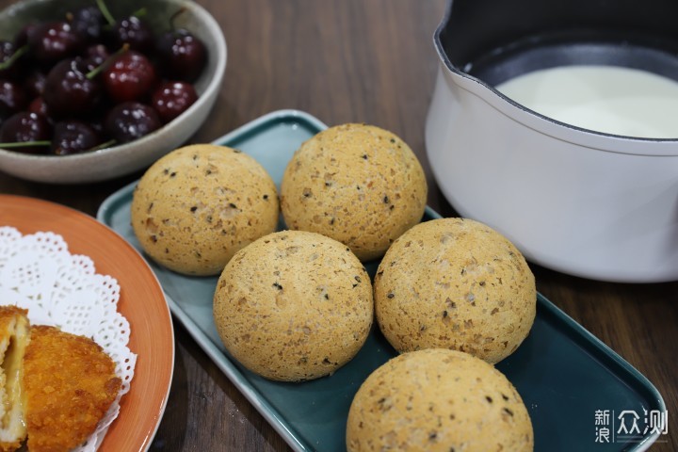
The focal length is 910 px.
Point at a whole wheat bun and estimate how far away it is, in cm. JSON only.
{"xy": [455, 290], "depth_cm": 36.3}
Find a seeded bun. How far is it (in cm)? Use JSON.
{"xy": [293, 306], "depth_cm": 36.0}
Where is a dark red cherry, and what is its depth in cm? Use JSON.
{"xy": [131, 121], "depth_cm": 44.3}
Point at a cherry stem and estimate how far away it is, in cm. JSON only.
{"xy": [106, 62], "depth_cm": 46.4}
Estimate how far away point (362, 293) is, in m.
0.374
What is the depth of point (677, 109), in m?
0.427
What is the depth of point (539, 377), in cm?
38.1
